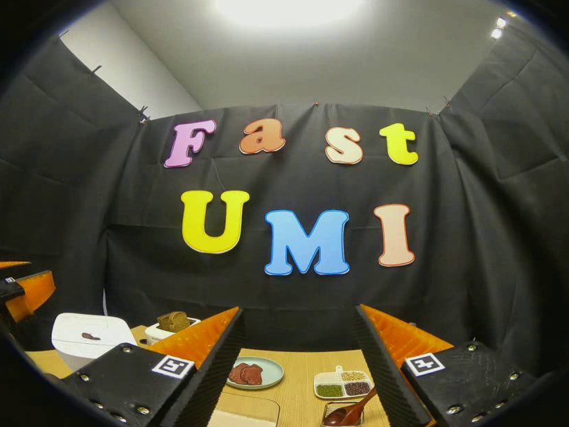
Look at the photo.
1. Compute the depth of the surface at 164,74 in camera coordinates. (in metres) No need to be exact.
It's about 1.86 m away.
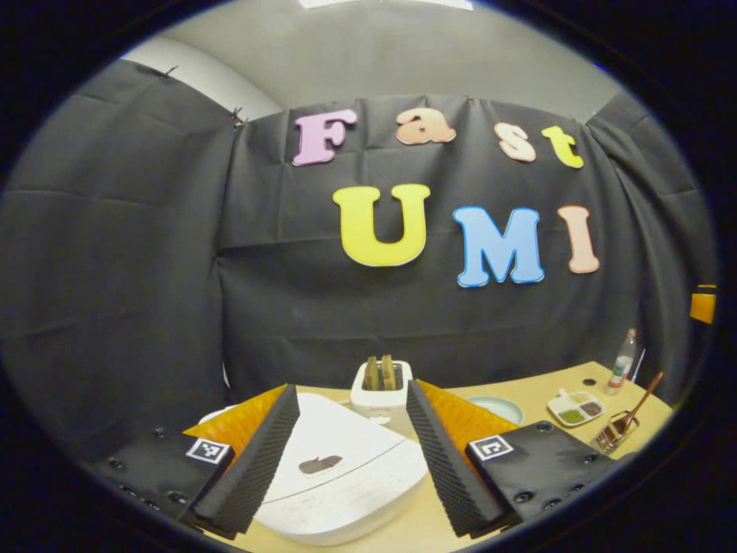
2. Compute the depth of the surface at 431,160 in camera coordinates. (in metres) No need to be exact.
It's about 0.85 m away.
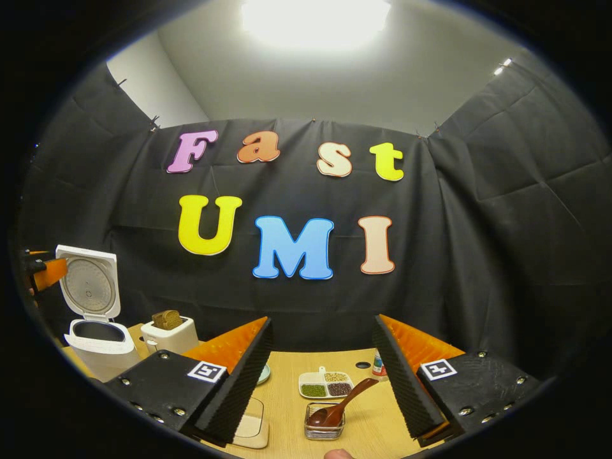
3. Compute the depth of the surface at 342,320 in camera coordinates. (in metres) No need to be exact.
It's about 0.84 m away.
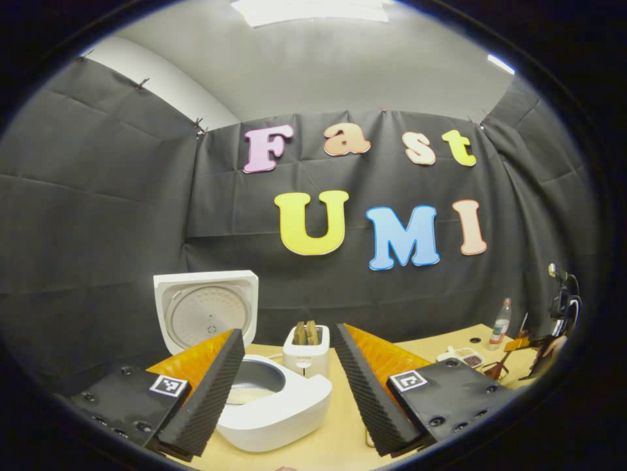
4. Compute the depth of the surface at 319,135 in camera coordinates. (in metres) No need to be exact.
It's about 1.09 m away.
